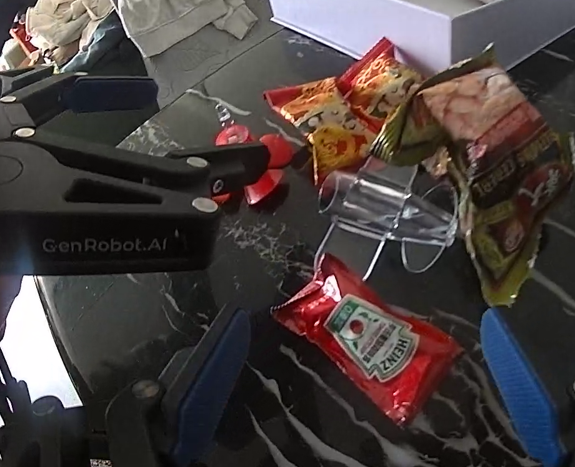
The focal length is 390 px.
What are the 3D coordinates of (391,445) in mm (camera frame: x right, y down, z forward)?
(34, 77, 120)

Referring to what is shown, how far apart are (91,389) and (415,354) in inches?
6.24

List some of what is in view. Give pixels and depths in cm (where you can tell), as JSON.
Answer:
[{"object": "red ketchup sachet", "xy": [374, 343], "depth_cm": 13.4}, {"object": "open white box", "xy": [430, 21], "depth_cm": 17.3}, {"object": "red propeller toy", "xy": [275, 151]}, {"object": "clear plastic stand", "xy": [386, 204]}]

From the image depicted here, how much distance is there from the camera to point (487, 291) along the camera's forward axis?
0.13 m

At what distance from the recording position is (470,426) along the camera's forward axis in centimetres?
11.4

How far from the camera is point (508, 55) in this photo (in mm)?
201

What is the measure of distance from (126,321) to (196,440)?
0.12m

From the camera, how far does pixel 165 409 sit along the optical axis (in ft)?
0.25

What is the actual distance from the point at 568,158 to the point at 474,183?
4.8 cm

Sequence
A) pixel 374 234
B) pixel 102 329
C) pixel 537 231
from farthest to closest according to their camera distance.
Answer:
pixel 102 329
pixel 374 234
pixel 537 231

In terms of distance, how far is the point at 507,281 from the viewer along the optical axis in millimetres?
128

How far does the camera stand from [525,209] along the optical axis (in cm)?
12.6

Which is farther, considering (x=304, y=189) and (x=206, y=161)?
(x=304, y=189)

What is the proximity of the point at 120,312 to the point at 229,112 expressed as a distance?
15.4cm

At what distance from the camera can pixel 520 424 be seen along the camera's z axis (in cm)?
7.1

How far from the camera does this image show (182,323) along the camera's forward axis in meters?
0.17

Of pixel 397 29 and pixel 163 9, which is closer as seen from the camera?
pixel 397 29

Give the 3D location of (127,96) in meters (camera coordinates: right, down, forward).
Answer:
(-0.092, -0.073, 0.191)
